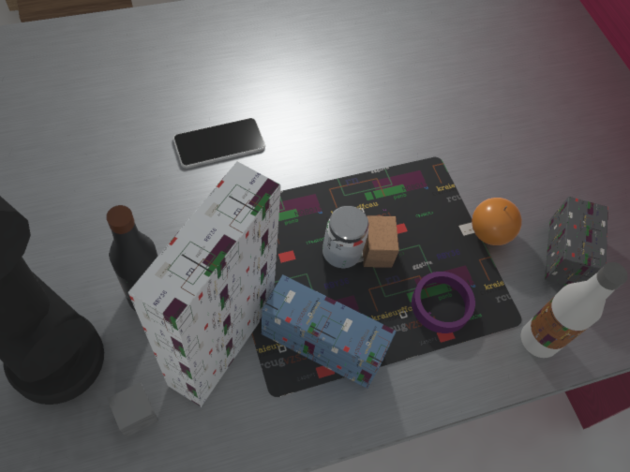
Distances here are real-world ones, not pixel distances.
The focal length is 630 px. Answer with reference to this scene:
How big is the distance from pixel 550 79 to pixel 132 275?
0.893m

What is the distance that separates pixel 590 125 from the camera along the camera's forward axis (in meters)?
1.184

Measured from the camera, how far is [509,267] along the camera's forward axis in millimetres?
1019

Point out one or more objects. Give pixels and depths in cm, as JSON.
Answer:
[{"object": "box", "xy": [577, 242], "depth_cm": 96.5}, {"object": "bottle", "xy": [571, 312], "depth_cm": 82.4}, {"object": "phone", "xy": [218, 142], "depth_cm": 108.2}, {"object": "jar", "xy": [345, 236], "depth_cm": 90.8}]

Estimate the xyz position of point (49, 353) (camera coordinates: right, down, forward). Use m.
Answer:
(-0.313, 0.139, 0.740)

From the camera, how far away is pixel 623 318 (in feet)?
3.250

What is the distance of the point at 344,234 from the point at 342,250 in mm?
34

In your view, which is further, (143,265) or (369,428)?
(369,428)

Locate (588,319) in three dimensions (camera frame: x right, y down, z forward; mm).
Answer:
(357, 110, 821)

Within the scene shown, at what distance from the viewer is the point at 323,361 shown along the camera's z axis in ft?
2.932

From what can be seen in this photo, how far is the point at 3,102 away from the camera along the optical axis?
1096 mm

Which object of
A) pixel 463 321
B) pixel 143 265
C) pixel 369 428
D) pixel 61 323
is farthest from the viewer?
pixel 463 321

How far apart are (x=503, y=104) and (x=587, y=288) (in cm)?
50.8

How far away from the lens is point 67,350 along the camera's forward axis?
0.773 m

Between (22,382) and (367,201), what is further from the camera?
(367,201)

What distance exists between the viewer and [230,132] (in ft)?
3.592

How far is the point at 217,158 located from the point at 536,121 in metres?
0.599

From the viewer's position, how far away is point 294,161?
3.564 ft
